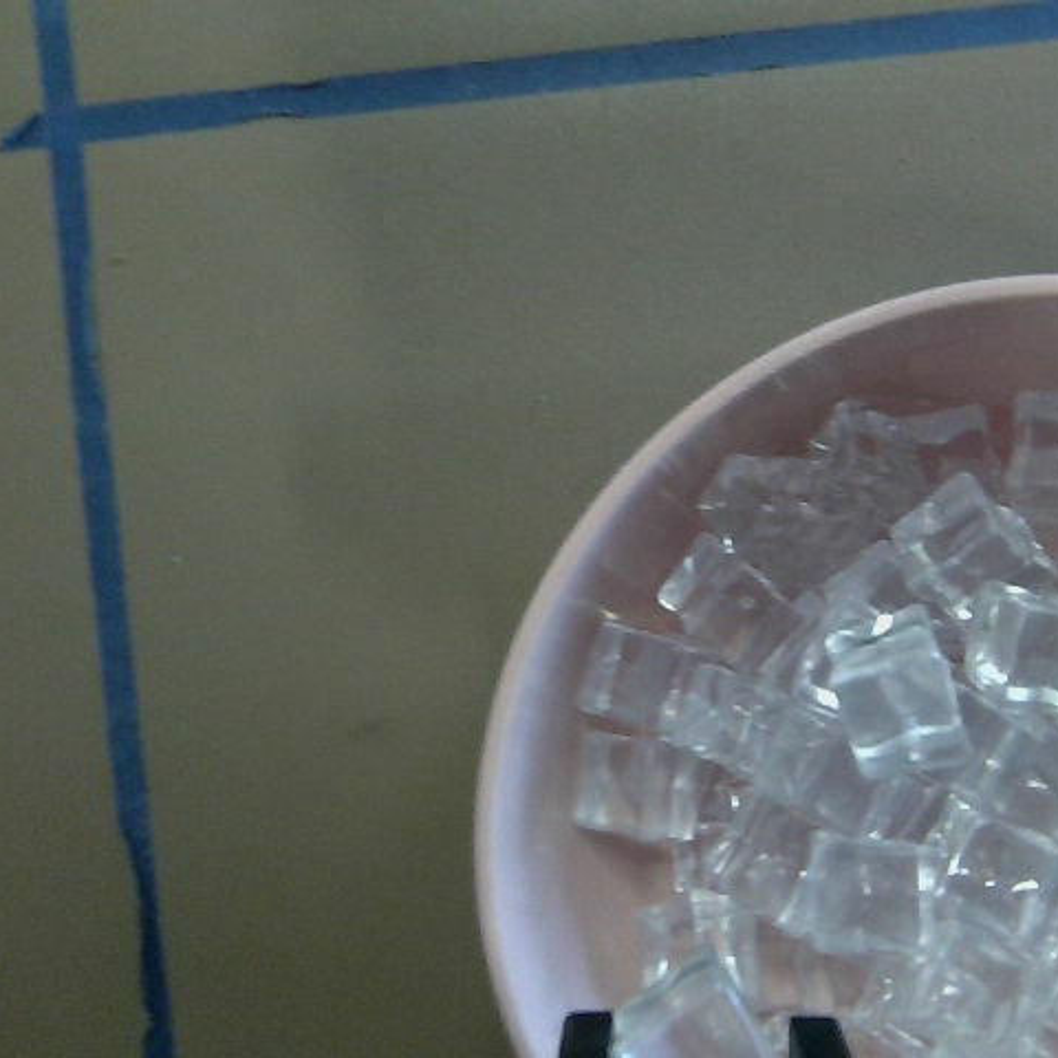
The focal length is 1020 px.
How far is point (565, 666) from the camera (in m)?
0.21
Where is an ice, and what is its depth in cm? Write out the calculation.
Location: (962, 541)
Edge pixels: (910, 589), (1019, 518)
Size in pixels = sqrt((1019 - 910)^2 + (589 - 518)^2) = 130 px
Actual size ≈ 2.8 cm
Distance from the camera = focal length * actual size / size in pixels = 1020 * 2.8 / 130 = 22.0 cm
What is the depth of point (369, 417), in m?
0.28
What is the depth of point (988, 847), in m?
0.21
